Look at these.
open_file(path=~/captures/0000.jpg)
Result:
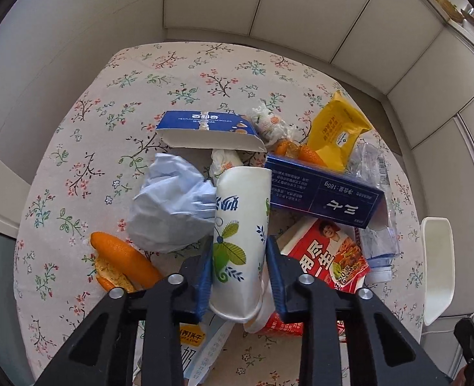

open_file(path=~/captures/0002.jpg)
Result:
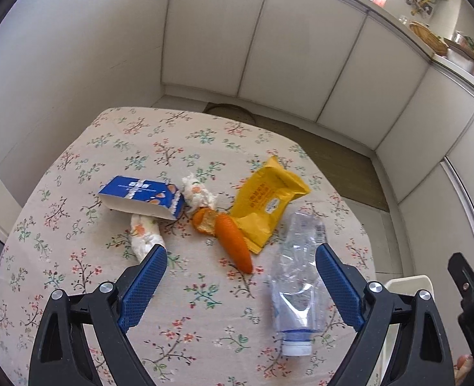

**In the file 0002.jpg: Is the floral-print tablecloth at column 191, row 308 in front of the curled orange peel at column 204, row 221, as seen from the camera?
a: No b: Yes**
b

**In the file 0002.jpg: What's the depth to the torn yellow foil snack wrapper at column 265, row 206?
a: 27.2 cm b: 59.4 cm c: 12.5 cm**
a

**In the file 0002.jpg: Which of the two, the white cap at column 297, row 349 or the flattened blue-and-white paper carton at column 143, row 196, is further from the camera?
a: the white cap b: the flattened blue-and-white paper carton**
b

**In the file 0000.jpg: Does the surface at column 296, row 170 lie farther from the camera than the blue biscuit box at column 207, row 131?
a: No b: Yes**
a

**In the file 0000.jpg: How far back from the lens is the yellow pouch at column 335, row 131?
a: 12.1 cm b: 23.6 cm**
b

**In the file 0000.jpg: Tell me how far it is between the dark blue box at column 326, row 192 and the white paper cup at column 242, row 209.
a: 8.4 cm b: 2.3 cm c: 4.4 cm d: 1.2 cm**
a

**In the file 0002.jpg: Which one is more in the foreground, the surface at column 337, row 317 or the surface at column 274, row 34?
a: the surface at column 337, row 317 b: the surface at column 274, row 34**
a

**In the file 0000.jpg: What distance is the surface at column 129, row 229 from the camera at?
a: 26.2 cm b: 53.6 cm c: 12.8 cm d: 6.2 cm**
c

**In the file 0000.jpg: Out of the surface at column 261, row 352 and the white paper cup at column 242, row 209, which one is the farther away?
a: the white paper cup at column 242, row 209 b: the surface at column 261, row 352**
b

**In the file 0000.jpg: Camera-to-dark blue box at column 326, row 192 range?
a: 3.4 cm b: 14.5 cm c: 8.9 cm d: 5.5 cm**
b

